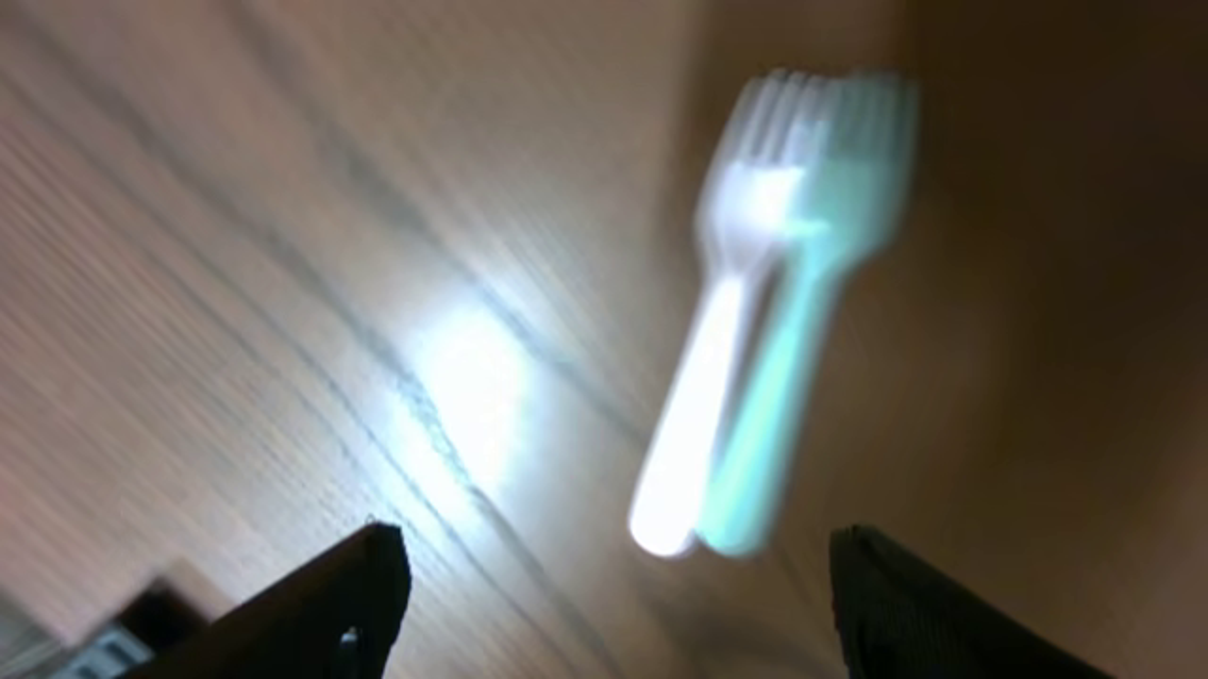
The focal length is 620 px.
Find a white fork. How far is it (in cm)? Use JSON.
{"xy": [765, 153], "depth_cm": 18.0}
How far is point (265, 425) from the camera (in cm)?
22.5
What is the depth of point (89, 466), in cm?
23.7
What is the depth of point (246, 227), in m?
0.203
